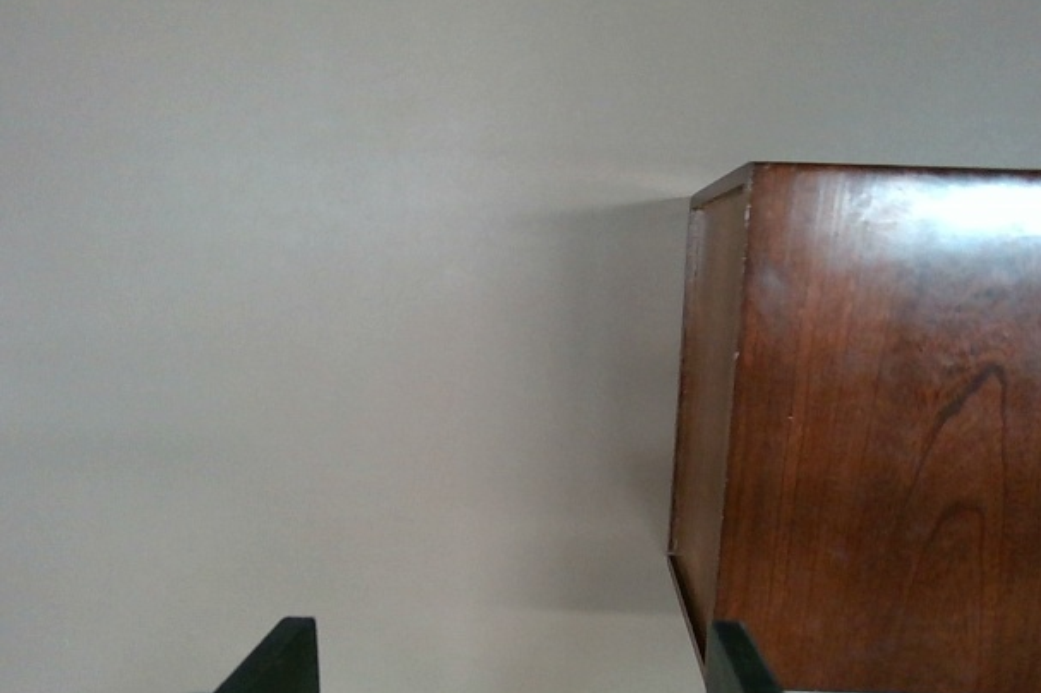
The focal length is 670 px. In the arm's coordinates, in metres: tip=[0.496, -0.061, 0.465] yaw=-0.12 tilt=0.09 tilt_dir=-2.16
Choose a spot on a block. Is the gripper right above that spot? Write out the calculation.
Block: at (885, 500)
Spot straight below the gripper: (563, 386)
Offset right in the image ≈ 0.210 m
Offset up in the image ≈ -0.046 m
Image right, in the arm's axes = (cos(yaw), sin(yaw)) = (cos(-0.12), sin(-0.12)) = (0.993, -0.120)
Image up, in the arm's axes = (-sin(yaw), cos(yaw)) = (0.120, 0.993)
Move = offset right × image right + offset up × image up = 0.210 × (0.993, -0.120) + (-0.046) × (0.120, 0.993) = (0.203, -0.071) m
Target = tip + move = (0.496, -0.061) + (0.203, -0.071) = (0.699, -0.132) m
Distance to move = √(0.203² + (-0.071)²) = 0.215 m
Lined up (within 0.02 m)? 0.215 ≥ 0.02, so no
